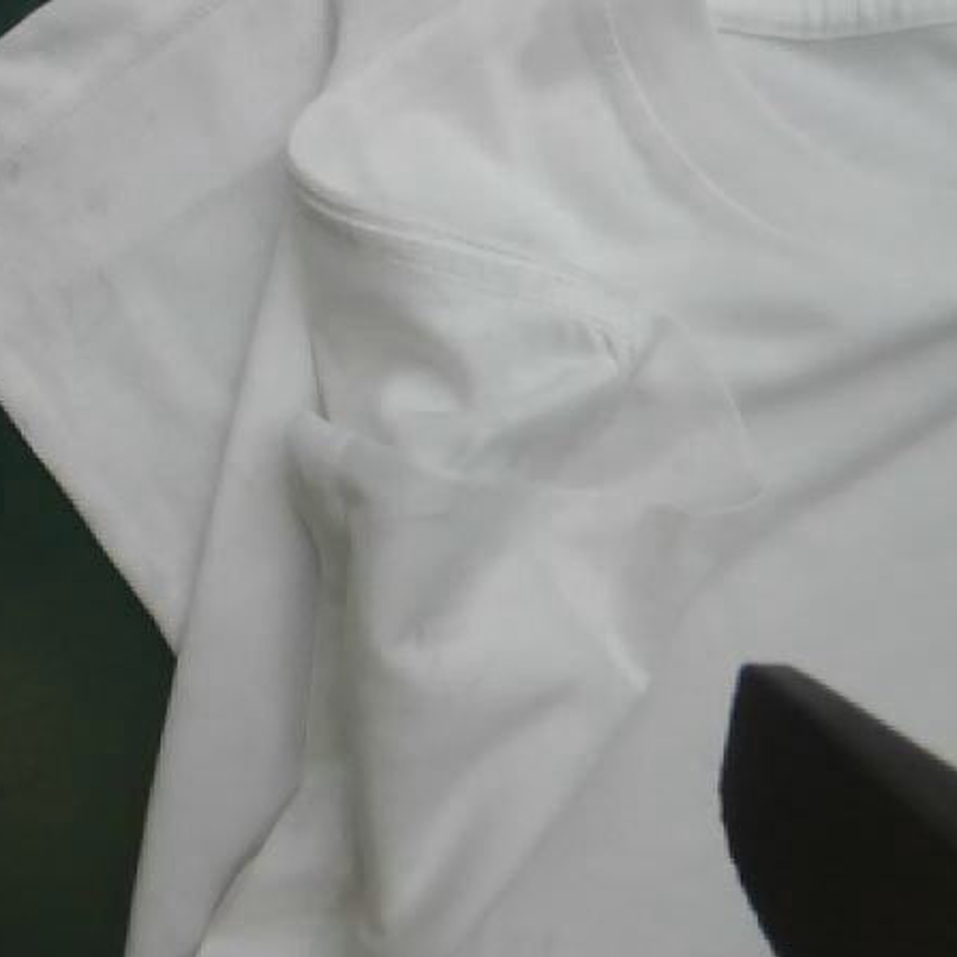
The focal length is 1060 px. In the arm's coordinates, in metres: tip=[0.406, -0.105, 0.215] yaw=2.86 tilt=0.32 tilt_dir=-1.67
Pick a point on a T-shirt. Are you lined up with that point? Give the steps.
T-shirt: pixel (681, 472)
Where the gripper would land: (377, 578)
Error right in the picture ≈ 0.071 m
Error up in the picture ≈ 0.021 m
Picture right, in the arm's axes = (cos(yaw), sin(yaw)) = (cos(2.86), sin(2.86)) = (-0.961, 0.278)
Picture up, in the arm's axes = (-sin(yaw), cos(yaw)) = (-0.278, -0.961)
Move = error right × picture right + error up × picture up = 0.071 × (-0.961, 0.278) + 0.021 × (-0.278, -0.961) = (-0.074, 0.000) m
Target = tip + move = (0.406, -0.105) + (-0.074, 0.000) = (0.332, -0.105) m
Length of the move = √((-0.074)² + 0.000²) = 0.074 m
Lined up (within 0.02 m)? 0.074 ≥ 0.02, so no
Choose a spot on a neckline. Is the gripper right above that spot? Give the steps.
Neckline: pixel (934, 234)
Where the gripper would land: (377, 578)
Error right in the picture ≈ 0.126 m
Error up in the picture ≈ 0.073 m
Picture right, in the arm's axes = (cos(yaw), sin(yaw)) = (cos(2.86), sin(2.86)) = (-0.961, 0.278)
Picture up, in the arm's axes = (-sin(yaw), cos(yaw)) = (-0.278, -0.961)
Move = error right × picture right + error up × picture up = 0.126 × (-0.961, 0.278) + 0.073 × (-0.278, -0.961) = (-0.141, -0.035) m
Target = tip + move = (0.406, -0.105) + (-0.141, -0.035) = (0.265, -0.140) m
Length of the move = √((-0.141)² + (-0.035)²) = 0.145 m
Lined up (within 0.02 m)? 0.145 ≥ 0.02, so no
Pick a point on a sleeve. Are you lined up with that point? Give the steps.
Sleeve: pixel (78, 198)
Where the gripper would land: (377, 578)
Error right in the picture ≈ -0.069 m
Error up in the picture ≈ 0.089 m
Picture right, in the arm's axes = (cos(yaw), sin(yaw)) = (cos(2.86), sin(2.86)) = (-0.961, 0.278)
Picture up, in the arm's axes = (-sin(yaw), cos(yaw)) = (-0.278, -0.961)
Move = error right × picture right + error up × picture up = -0.069 × (-0.961, 0.278) + 0.089 × (-0.278, -0.961) = (0.042, -0.105) m
Target = tip + move = (0.406, -0.105) + (0.042, -0.105) = (0.448, -0.210) m
Length of the move = √(0.042² + (-0.105)²) = 0.113 m
Lined up (within 0.02 m)? 0.113 ≥ 0.02, so no
